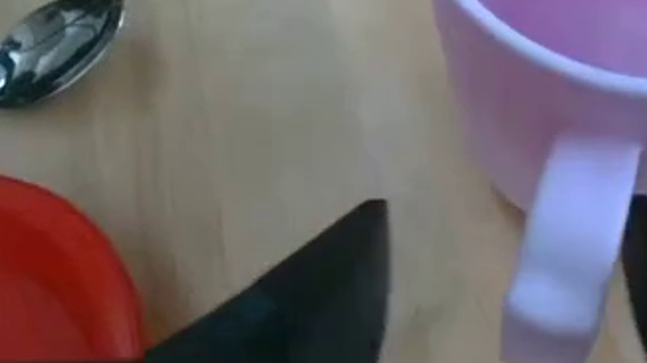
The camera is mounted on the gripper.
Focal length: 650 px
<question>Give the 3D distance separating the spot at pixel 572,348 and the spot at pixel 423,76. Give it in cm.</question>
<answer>~11.8 cm</answer>
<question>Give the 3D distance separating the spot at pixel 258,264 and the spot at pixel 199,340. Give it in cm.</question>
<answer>~12.1 cm</answer>
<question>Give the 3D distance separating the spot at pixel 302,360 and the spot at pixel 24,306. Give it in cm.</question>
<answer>~15.9 cm</answer>
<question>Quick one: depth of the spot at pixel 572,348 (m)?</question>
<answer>~0.091 m</answer>
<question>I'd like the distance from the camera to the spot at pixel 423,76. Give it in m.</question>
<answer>~0.195 m</answer>
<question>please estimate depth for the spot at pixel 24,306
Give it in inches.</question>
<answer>~7.9 in</answer>
